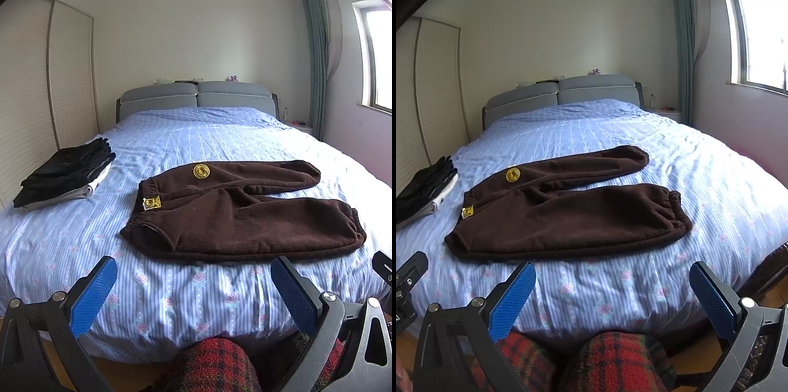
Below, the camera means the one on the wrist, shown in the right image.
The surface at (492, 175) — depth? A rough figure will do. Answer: Around 0.5 m.
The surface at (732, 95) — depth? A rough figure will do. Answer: Around 1.2 m.
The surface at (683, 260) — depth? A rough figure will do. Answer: Around 0.3 m.
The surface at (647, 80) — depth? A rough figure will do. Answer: Around 2.0 m.
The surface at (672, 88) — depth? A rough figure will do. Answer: Around 2.1 m.
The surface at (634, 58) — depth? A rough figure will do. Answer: Around 1.9 m.
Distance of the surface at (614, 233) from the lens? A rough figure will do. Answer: I'd estimate 0.3 m.
